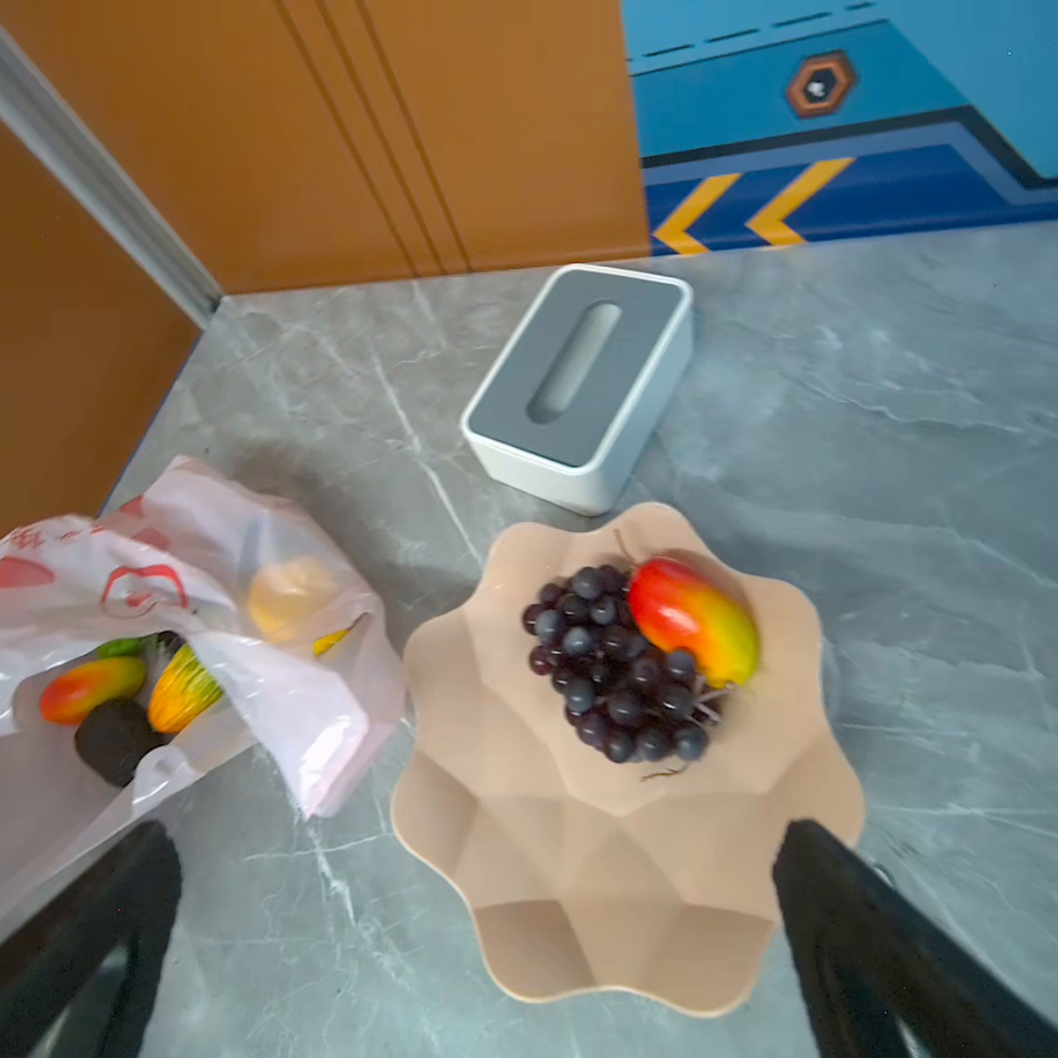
Question: Any idea how wide the red mango near (x=683, y=614) is in cm? Round it. Leave out the unit.
Answer: 4

Question: Is it the red mango near (x=683, y=614) or the translucent pink crinkly plastic bag that's farther from the camera?
Answer: translucent pink crinkly plastic bag

